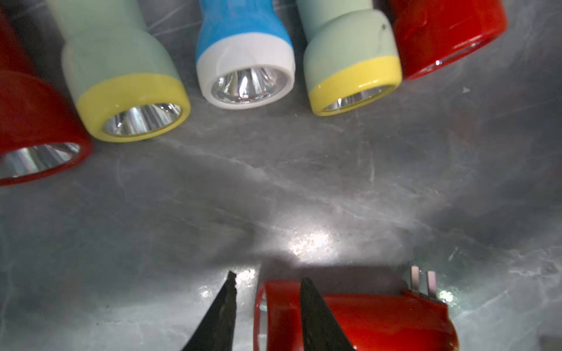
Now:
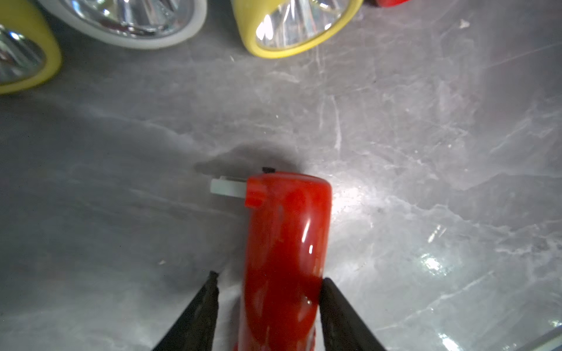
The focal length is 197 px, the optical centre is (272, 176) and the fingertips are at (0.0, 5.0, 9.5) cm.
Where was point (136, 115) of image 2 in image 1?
[225, 154]
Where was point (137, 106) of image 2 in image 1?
[226, 147]
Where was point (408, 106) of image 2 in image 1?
[426, 149]
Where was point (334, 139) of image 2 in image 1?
[369, 174]
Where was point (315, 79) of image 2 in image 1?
[355, 129]
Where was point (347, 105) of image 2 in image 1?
[379, 148]
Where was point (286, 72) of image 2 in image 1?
[334, 124]
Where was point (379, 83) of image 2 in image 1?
[403, 132]
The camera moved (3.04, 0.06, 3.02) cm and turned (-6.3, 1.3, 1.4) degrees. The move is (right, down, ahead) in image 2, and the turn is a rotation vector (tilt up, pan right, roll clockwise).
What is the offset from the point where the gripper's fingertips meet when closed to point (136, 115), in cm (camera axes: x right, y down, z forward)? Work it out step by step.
Same point in image 1: (225, 154)
Lens distortion: small
With the camera's turn undone = (225, 154) rotated by (6.3, -1.3, -1.4) degrees = (219, 133)
Disparity in x = 219 − 136 = 83 px
Pixels from centre = 219 − 272 = -53 px
Depth = (focal length × move right − pixels from centre × move ahead) / disparity = (197 × 3.04 − (-53) × 3.02) / 83 = (598.88 − (-160.06)) / 83 = 758.94 / 83 = 9.1 cm
Right of the camera ≈ -6.3 cm
Down from the camera ≈ -2.6 cm
Offset = (right, down, depth) − fingertips = (-6.3, -2.6, 9.1) − (0.0, 5.0, 9.5) = (-6.3, -7.6, -0.4) cm
Is that point where the fingertips would close? no
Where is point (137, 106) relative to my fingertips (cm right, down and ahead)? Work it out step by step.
Same point in image 1: (226, 147)
Lens distortion: small
With the camera's turn undone = (226, 147) rotated by (6.3, -1.3, -1.4) degrees = (219, 125)
Disparity in x = 219 − 137 = 82 px
Pixels from centre = 219 − 272 = -53 px
Depth = (focal length × move right − pixels from centre × move ahead) / disparity = (197 × 3.04 − (-53) × 3.02) / 82 = (598.88 − (-160.06)) / 82 = 758.94 / 82 = 9.3 cm
Right of the camera ≈ -6.3 cm
Down from the camera ≈ -3.1 cm
Offset = (right, down, depth) − fingertips = (-6.3, -3.1, 9.3) − (0.0, 5.0, 9.5) = (-6.3, -8.1, -0.2) cm
Is that point where the fingertips would close? no
